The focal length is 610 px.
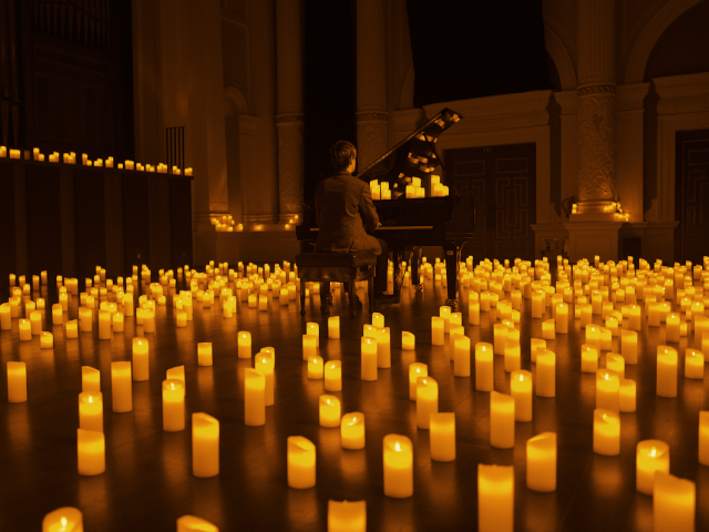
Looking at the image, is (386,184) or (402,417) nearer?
(402,417)

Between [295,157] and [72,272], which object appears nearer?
[72,272]

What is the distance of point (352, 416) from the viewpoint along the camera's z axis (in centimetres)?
200

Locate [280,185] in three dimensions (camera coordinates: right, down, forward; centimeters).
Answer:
(-169, -184, 1401)

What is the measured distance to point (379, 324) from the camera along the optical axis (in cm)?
357

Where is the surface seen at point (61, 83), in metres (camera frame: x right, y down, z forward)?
(-5.17, -3.22, 10.77)

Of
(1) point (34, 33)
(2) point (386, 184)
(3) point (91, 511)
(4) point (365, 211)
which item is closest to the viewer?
(3) point (91, 511)

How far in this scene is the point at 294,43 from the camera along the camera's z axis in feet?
45.6

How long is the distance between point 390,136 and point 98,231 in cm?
710

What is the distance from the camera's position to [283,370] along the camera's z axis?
316cm

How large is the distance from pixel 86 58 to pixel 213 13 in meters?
2.61

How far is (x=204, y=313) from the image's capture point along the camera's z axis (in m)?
5.27

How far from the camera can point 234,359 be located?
11.3 feet

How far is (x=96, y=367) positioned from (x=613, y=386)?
2.52 m

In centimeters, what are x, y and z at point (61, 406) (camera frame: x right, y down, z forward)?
(-122, 58, 255)

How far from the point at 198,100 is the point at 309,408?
413 inches

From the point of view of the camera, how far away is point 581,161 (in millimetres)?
11234

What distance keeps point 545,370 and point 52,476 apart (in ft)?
6.12

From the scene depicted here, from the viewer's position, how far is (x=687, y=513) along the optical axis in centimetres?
130

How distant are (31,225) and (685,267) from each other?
8.60 meters

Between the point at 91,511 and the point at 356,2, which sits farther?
the point at 356,2

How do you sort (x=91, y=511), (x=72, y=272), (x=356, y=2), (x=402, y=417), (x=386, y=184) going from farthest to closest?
1. (x=356, y=2)
2. (x=72, y=272)
3. (x=386, y=184)
4. (x=402, y=417)
5. (x=91, y=511)

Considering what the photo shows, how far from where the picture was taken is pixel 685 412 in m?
2.38
